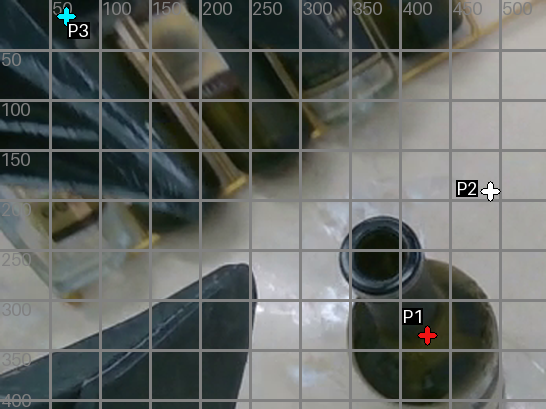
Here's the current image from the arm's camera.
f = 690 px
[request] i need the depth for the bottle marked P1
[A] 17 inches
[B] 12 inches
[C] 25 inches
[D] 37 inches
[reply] B
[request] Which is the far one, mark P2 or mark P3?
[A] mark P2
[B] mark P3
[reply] A
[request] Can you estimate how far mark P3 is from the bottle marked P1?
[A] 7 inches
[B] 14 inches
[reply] A
